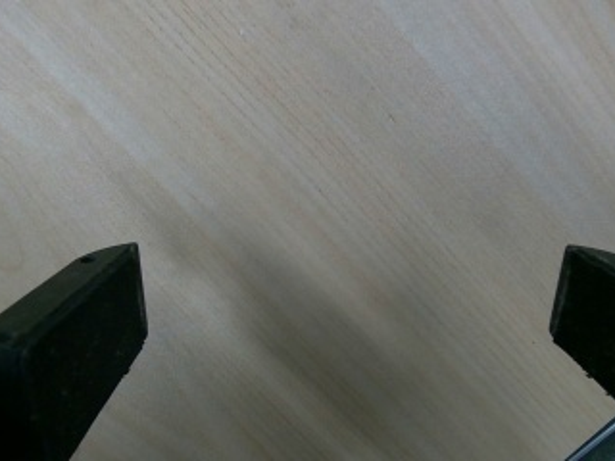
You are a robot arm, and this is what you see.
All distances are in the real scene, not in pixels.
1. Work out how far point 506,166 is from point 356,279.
~5.8 cm
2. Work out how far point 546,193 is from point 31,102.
~15.7 cm
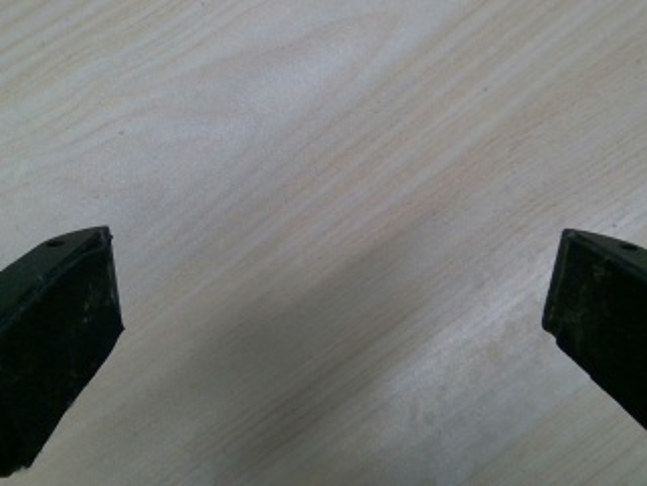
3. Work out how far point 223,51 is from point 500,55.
~9.4 cm
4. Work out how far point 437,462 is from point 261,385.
~5.9 cm
